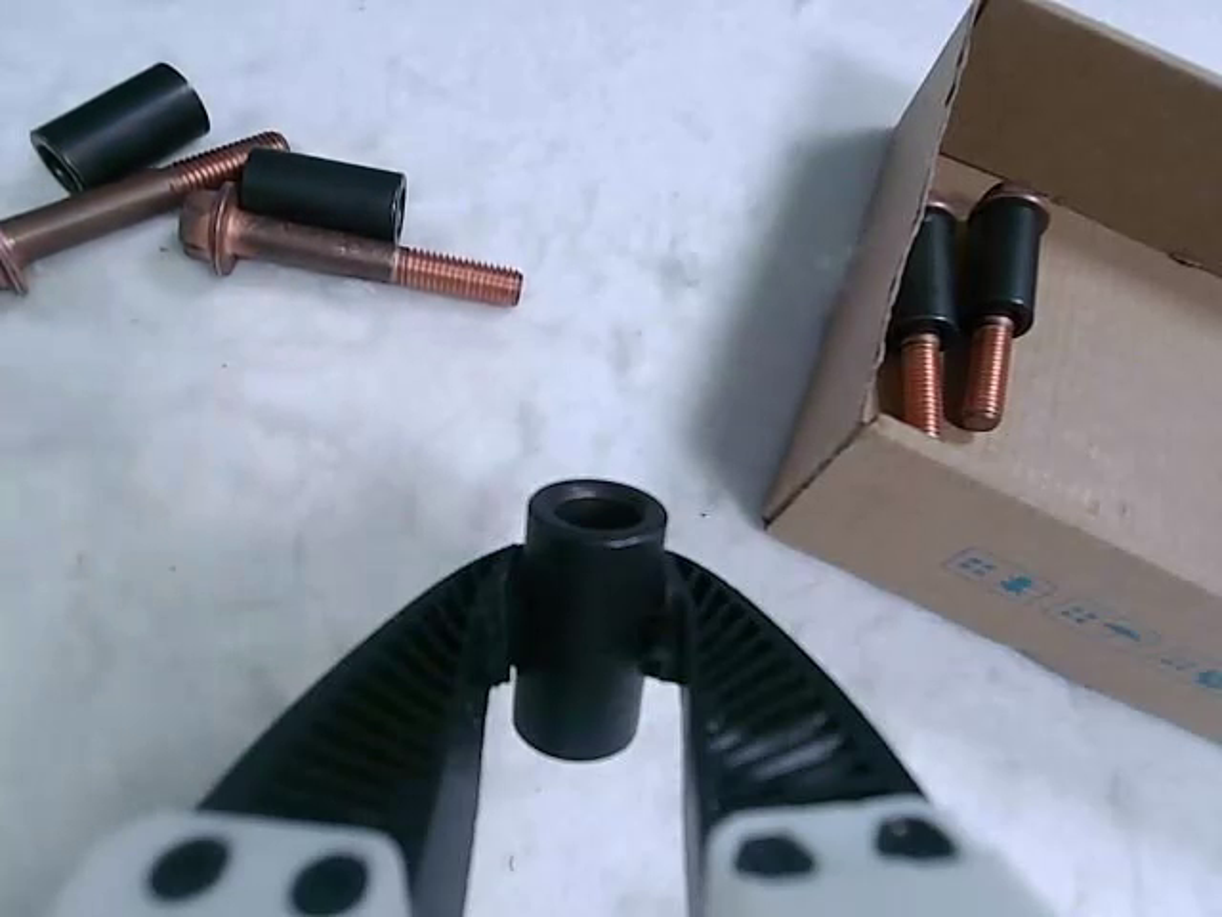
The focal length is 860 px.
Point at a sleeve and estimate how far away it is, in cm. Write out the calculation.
Location: (590, 633)
Edges: (598, 480), (598, 759)
Size in pixels = 759 - 480 = 279 px
True size: about 4.1 cm
Distance from the camera = focal length * true size / size in pixels = 860 * 4.1 / 279 = 12.6 cm
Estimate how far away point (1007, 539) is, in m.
0.155
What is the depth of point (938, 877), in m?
0.072
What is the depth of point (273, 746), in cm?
8.9
